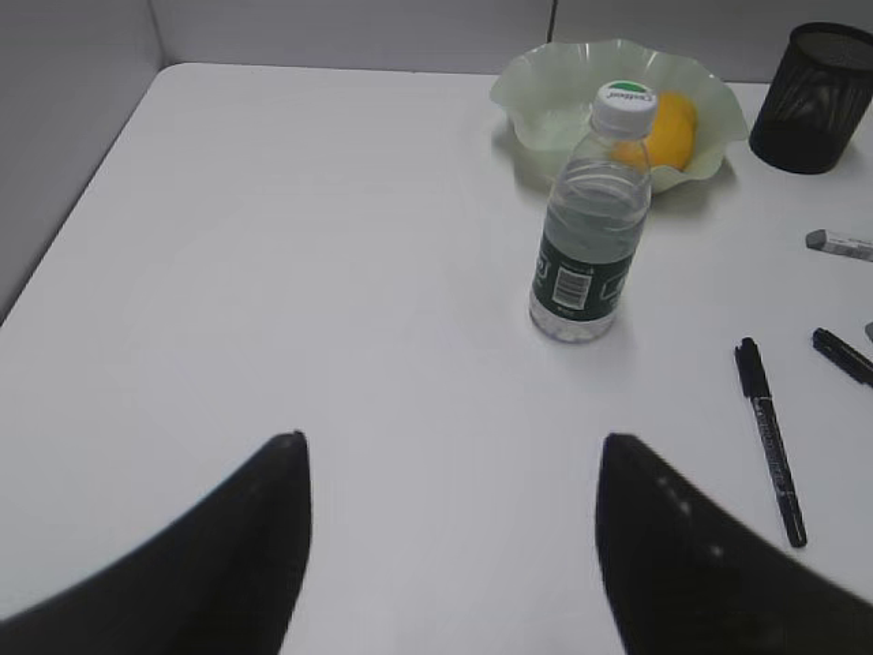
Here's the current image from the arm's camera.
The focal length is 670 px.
Operator: Is the bottle at (588, 234) sitting left or right of the fingertips?
Robot: right
Operator: Determine if the end effector, advanced 8.4 inches along its pointing direction, would still be short of the bottle at (588, 234).
Robot: yes
